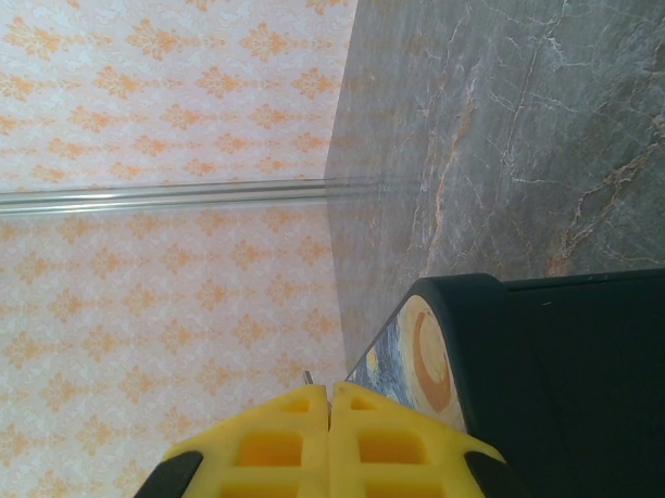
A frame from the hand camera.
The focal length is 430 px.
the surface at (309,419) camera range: 7 cm
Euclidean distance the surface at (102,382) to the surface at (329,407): 75 cm
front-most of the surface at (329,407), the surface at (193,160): the surface at (329,407)
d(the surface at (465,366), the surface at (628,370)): 3 cm
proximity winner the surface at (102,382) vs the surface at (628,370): the surface at (628,370)
